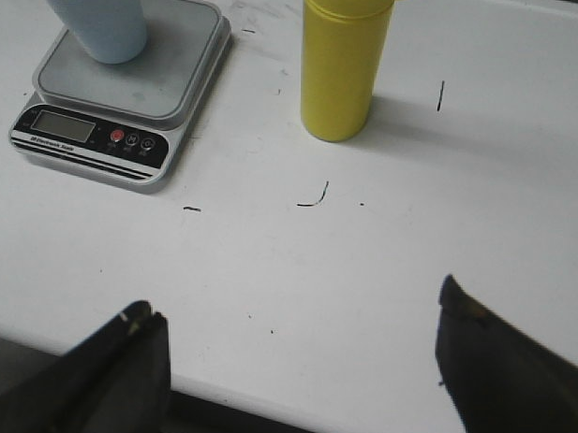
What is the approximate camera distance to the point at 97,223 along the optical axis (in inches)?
15.58

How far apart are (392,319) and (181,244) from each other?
0.597 ft

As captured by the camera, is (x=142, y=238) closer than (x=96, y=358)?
No

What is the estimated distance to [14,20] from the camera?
496 mm

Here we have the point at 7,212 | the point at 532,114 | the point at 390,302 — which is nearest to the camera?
the point at 390,302

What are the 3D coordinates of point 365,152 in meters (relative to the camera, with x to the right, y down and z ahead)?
(0.071, -0.059, 0.426)

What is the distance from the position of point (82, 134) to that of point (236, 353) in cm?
23.3

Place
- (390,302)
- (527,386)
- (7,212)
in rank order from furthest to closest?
(7,212) → (390,302) → (527,386)

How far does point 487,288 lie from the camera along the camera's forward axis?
1.219 feet

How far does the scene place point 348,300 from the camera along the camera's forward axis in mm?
368

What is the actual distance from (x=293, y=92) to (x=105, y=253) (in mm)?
230

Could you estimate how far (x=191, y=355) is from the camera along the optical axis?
0.350 m

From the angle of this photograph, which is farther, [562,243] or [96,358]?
[562,243]

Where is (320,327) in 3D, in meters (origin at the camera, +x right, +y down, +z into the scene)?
(0.025, 0.086, 0.359)

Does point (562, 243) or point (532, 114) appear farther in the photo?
point (532, 114)

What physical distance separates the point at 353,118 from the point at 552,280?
8.21 inches

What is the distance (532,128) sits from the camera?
436mm

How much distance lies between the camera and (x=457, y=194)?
1.336ft

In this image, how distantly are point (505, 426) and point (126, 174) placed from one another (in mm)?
365

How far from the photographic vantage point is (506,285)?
1.222 ft

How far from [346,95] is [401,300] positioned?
16.9cm

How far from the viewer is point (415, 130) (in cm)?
43.6

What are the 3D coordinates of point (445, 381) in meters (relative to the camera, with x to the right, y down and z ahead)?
(0.037, 0.039, 0.112)
